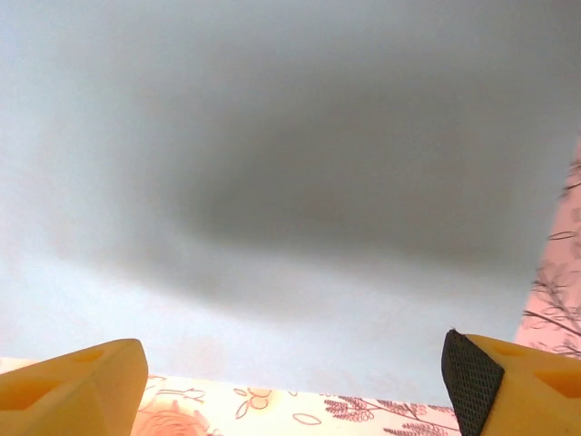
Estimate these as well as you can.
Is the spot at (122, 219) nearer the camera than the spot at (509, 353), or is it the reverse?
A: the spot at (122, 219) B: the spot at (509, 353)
B
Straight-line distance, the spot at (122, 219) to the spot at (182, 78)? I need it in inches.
2 inches
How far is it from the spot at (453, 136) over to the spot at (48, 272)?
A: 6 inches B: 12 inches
A
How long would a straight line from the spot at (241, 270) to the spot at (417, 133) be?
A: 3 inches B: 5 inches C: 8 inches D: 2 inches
A
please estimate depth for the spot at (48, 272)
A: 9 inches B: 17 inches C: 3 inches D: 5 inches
D
